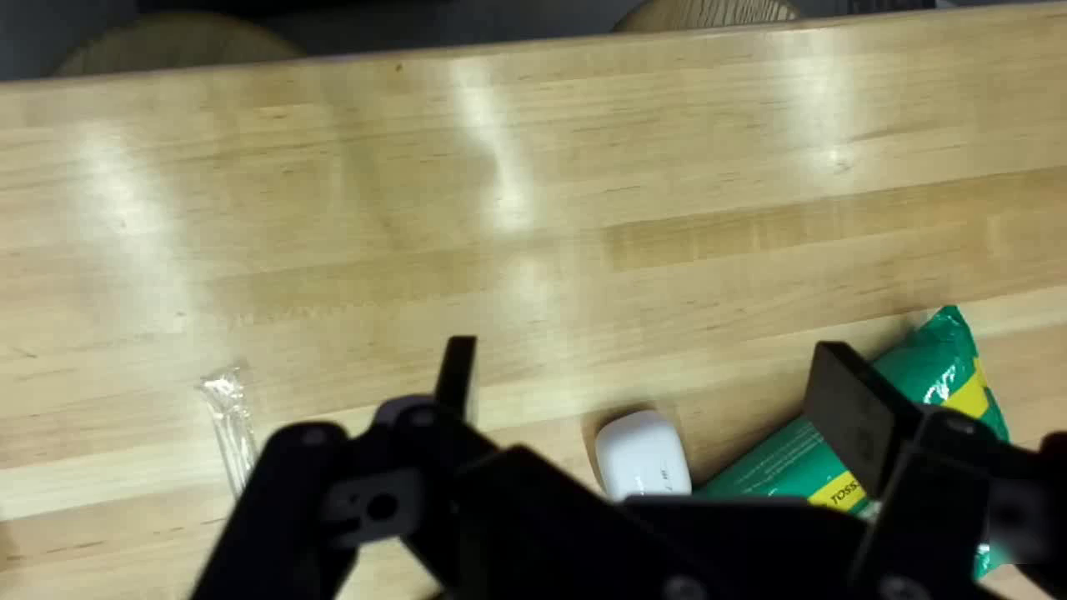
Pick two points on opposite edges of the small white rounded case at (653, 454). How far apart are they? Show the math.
Real span ≈ 4.7 cm
Edges: (600, 466), (683, 448)
Span in the image = √((683 − 600)² + (466 − 448)²) = 85 px
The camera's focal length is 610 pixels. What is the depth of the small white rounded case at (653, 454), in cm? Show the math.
Distance = focal length × real span ÷ span in the image = 610 × 4.7 ÷ 85 = 33.7 cm
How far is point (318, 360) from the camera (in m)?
0.318
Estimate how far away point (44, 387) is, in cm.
29.6
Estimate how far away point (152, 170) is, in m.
0.287
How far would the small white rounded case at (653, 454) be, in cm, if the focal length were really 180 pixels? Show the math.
Distance = focal length × real span ÷ span in the image = 180 × 4.7 ÷ 85 = 10.0 cm
